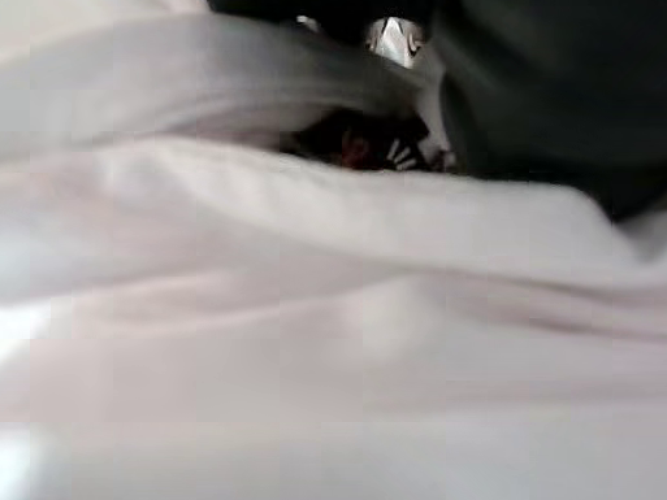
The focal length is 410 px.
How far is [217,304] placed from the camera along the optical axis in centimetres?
9.5

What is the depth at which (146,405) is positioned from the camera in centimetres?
8.6

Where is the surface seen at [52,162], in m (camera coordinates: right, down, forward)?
(-0.061, -0.019, 0.096)

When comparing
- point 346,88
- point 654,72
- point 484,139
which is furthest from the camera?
point 346,88

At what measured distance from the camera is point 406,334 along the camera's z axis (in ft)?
0.264

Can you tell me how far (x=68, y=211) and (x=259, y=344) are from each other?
0.052m

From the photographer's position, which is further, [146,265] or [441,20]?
[146,265]

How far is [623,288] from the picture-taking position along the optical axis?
0.074 meters

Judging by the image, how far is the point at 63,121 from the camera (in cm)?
10.0

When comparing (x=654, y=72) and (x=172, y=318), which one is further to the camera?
(x=172, y=318)

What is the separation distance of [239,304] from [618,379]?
3.16 inches

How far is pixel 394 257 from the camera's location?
0.284 feet

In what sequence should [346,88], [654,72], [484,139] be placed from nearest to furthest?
[654,72] → [484,139] → [346,88]

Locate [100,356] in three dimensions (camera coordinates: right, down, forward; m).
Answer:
(-0.051, 0.023, 0.094)

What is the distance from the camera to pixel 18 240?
95mm

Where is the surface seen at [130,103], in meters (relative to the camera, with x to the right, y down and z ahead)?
(-0.045, -0.033, 0.097)

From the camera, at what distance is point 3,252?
0.314 ft

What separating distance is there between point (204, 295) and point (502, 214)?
68 millimetres

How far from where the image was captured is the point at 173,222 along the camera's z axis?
96 millimetres

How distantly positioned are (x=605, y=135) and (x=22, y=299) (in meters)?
0.125

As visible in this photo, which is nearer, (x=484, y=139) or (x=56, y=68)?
(x=484, y=139)
